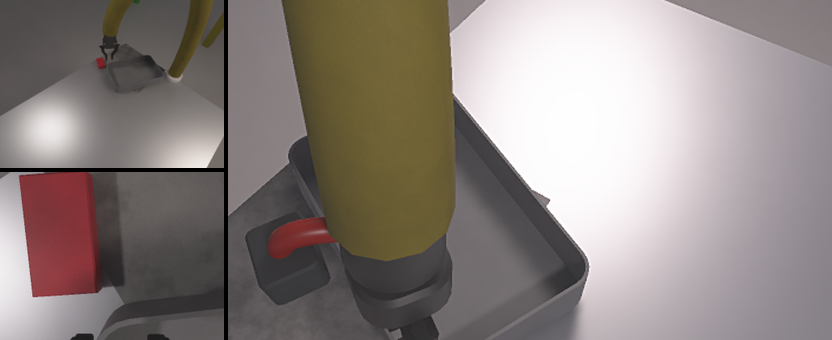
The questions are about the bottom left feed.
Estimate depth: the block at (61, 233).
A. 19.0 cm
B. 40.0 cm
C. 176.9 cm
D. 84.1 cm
A.
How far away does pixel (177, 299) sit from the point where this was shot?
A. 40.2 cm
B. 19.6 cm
B.
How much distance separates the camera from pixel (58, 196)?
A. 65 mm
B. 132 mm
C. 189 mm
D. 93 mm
C.
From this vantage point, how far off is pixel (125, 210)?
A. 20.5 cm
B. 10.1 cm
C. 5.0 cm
A.
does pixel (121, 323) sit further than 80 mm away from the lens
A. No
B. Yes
B.
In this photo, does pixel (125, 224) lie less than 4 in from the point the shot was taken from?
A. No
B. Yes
A.
